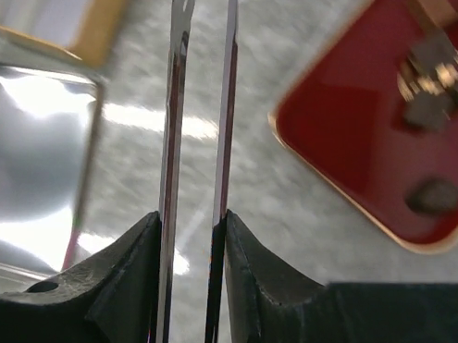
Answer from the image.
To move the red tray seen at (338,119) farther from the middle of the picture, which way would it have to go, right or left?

Right

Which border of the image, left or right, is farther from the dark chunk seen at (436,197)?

Left

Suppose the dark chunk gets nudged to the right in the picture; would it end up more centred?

No

